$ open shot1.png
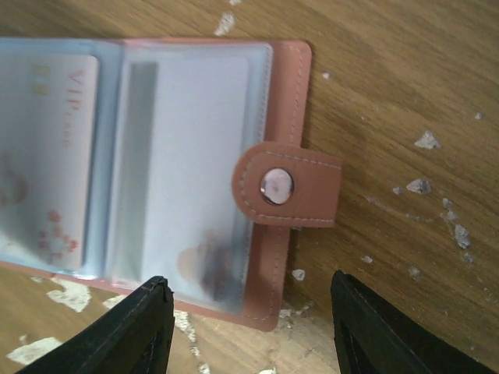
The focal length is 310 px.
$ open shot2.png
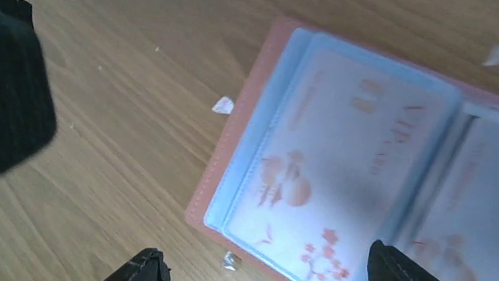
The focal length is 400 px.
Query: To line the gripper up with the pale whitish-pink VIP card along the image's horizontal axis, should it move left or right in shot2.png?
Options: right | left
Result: right
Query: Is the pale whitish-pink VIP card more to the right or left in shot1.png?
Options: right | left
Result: left
